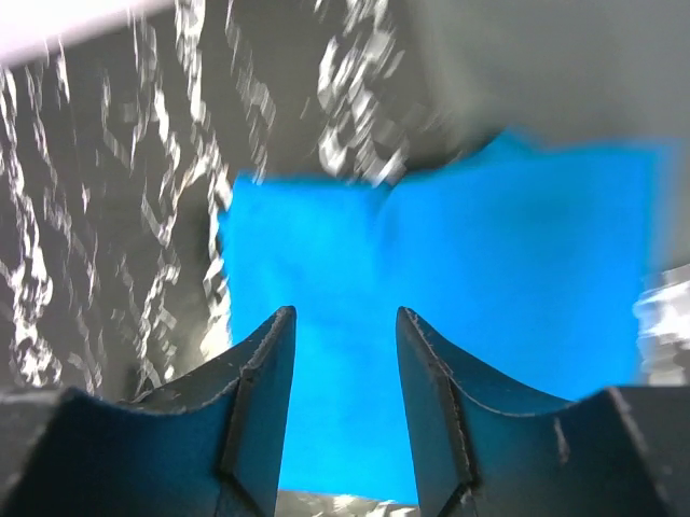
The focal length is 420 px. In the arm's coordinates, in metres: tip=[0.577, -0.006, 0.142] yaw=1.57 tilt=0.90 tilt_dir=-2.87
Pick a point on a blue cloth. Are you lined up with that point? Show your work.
Blue cloth: at (515, 247)
Spot straight below the gripper: (400, 294)
Error right in the image ≈ 0.061 m
Error up in the image ≈ 0.026 m
Image right, in the arm's axes = (cos(yaw), sin(yaw)) = (cos(1.57), sin(1.57)) = (0.001, 1.000)
Image up, in the arm's axes = (-sin(yaw), cos(yaw)) = (-1.000, 0.001)
Move = error right * image right + error up * image up = 0.061 * (0.001, 1.000) + 0.026 * (-1.000, 0.001) = (-0.026, 0.061) m
Target = tip + move = (0.577, -0.006) + (-0.026, 0.061) = (0.551, 0.055) m
Length of the move = sqrt((-0.026)^2 + 0.061^2) = 0.066 m
Lined up (within 0.02 m)? 0.066 >= 0.02, so no
